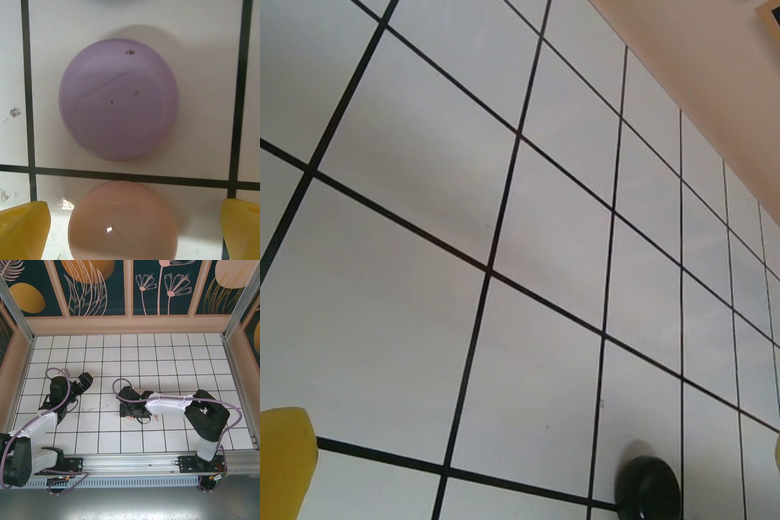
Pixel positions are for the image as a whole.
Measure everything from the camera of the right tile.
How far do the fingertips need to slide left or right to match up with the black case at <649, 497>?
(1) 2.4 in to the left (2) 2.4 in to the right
2
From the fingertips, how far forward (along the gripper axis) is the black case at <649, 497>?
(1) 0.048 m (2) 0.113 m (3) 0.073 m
2
